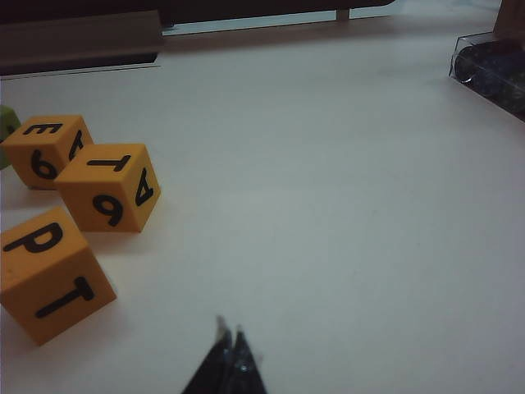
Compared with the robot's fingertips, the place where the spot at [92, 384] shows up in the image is lower.
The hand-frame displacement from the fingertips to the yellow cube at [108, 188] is 0.11m left, 0.05m down and 0.16m forward.
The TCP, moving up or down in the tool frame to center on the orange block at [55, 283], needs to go 0.07m down.
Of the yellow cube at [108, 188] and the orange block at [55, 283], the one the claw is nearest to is the orange block.
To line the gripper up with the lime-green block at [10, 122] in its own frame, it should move 0.25m left and 0.05m down.
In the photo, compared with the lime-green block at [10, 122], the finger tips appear lower.
